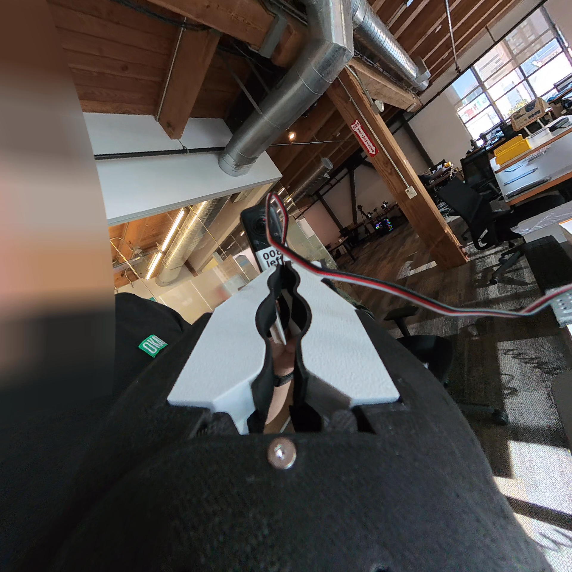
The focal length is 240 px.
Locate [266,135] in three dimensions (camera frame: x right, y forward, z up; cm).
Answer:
(-21.4, 263.2, 164.5)

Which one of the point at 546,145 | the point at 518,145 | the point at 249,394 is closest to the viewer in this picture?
the point at 249,394

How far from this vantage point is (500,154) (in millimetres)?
2717

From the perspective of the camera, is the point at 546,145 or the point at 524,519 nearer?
the point at 524,519

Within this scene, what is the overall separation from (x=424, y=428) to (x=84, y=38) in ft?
9.404

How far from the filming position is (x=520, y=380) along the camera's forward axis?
1.317 meters

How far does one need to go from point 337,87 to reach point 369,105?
414mm

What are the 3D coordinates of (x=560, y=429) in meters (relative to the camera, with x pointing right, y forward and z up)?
(1.188, 1.039, -0.622)

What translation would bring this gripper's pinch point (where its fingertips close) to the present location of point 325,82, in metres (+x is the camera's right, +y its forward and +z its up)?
(0.359, 2.038, 1.843)

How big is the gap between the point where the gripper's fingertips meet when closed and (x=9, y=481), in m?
0.220

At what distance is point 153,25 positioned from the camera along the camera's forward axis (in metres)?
1.915

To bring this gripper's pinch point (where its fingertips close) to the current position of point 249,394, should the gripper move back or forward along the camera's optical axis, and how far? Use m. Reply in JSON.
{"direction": "back", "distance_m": 0.083}

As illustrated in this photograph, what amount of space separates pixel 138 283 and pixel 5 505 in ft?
17.238

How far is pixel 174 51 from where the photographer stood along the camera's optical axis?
2.126 metres

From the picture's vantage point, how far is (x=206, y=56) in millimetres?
2069

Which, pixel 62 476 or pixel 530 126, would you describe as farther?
pixel 530 126

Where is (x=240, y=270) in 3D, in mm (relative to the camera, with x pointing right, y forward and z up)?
(-515, 2741, 175)

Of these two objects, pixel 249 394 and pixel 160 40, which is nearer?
pixel 249 394

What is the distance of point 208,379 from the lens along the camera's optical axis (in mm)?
69

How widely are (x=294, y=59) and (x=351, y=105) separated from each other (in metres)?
0.849

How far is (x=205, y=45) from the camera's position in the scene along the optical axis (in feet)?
6.522

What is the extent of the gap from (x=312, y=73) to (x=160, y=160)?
1.678 m

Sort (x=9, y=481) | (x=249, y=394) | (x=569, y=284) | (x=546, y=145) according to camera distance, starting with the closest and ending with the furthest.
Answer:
1. (x=249, y=394)
2. (x=9, y=481)
3. (x=569, y=284)
4. (x=546, y=145)

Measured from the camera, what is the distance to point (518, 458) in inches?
40.95

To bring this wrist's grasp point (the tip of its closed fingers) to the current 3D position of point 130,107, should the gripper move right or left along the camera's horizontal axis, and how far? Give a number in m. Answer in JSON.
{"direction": "left", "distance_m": 1.548}

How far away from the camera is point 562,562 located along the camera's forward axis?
76.0cm

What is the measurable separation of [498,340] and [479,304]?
1.791ft
